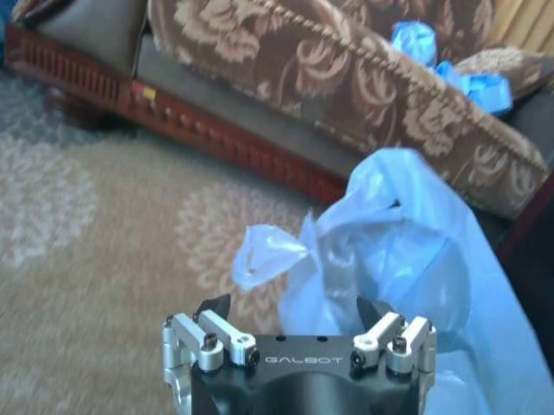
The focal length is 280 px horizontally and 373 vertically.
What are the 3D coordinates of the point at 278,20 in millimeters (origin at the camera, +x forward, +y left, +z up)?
(648, 7, 327)

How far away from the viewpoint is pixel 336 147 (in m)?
0.862

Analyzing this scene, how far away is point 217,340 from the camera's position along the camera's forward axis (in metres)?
0.133

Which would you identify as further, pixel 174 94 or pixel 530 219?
pixel 174 94

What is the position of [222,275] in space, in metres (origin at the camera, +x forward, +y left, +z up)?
(0.642, 0.136, -0.113)

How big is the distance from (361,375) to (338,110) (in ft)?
2.213

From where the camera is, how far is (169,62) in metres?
0.711

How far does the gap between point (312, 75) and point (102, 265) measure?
55.5 cm

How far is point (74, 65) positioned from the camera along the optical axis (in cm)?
67.8

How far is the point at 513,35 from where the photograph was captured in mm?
1486

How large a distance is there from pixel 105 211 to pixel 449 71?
116.4 centimetres

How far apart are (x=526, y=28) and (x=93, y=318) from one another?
2.087m

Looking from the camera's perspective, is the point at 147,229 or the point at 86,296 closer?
the point at 86,296

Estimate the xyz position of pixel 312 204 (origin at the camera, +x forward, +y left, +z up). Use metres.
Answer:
(1.063, -0.115, 0.014)

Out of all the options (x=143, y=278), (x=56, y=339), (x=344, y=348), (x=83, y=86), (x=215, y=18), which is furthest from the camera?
(x=83, y=86)

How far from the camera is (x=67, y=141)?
2.332ft

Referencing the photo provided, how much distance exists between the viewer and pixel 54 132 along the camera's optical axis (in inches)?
27.99

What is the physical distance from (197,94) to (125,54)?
183 mm

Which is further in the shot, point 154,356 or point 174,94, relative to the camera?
point 174,94

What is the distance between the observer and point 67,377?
39.1cm

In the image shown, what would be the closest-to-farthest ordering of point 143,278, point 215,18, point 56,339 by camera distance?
point 56,339 → point 143,278 → point 215,18

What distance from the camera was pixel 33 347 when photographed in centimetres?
39.6

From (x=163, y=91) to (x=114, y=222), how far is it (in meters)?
0.293
